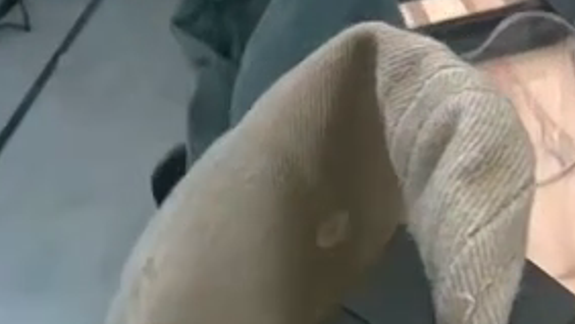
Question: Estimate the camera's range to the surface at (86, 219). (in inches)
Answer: Roughly 84.0 in from the viewpoint.

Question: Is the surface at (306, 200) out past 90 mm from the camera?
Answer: yes

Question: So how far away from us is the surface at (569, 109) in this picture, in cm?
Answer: It's 53.3 cm away.

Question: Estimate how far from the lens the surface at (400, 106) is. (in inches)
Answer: That's 4.5 in.

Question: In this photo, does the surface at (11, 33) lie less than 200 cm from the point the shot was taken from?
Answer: no

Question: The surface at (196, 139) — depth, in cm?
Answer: I'd estimate 34.4 cm.

